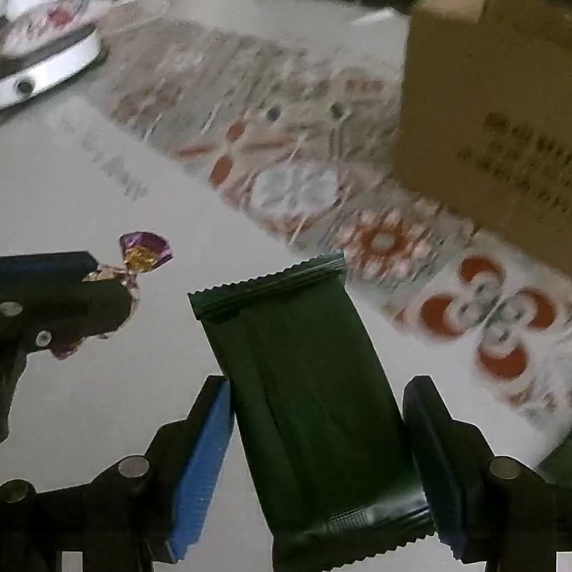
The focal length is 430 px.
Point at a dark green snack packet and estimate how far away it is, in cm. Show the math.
Position in the image: (306, 383)
Endpoints: (241, 437), (391, 391)
Span in pixels = √((391 − 241)² + (437 − 391)²) = 157 px
Physical span ≈ 4.1 cm
Distance from the camera = focal length × physical span ÷ span in pixels = 430 × 4.1 ÷ 157 = 11.2 cm
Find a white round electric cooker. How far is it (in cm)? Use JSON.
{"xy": [35, 64], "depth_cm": 47.9}
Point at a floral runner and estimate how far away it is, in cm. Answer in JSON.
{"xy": [313, 182], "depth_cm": 34.8}
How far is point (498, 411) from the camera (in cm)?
21.2
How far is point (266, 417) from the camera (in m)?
0.105
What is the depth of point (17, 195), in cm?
35.6
